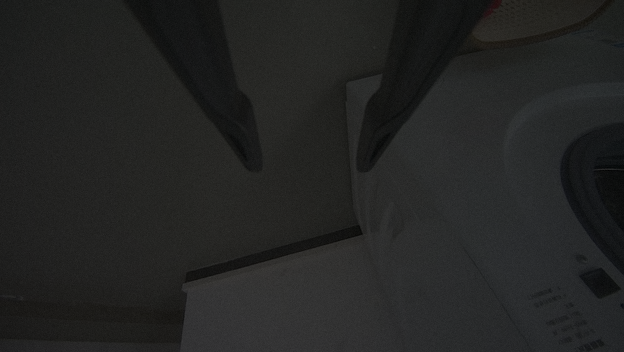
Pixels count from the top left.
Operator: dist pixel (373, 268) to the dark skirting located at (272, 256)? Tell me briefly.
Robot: 37.3 centimeters
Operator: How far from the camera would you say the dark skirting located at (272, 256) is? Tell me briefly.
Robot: Close to 91.7 centimeters.
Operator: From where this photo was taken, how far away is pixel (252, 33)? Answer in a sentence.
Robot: The depth is 44.3 centimeters.
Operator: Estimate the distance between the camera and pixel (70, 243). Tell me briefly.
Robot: Close to 70.6 centimeters.
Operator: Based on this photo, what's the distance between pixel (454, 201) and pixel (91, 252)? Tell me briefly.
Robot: About 101.7 centimeters.
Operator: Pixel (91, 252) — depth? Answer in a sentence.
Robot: I'd estimate 74.9 centimeters.
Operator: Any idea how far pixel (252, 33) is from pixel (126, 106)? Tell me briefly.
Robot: 29.7 centimeters or so.
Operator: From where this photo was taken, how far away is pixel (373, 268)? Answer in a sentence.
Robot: It's about 84.6 centimeters away.
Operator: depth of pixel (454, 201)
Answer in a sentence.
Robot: It's about 26.3 centimeters away.
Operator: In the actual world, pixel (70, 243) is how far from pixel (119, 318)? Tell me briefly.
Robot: Just about 51.9 centimeters.
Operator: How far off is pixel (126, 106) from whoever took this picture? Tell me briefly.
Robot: 48.2 centimeters from the camera.
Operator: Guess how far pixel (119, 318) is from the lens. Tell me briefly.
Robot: Depth: 100.9 centimeters.
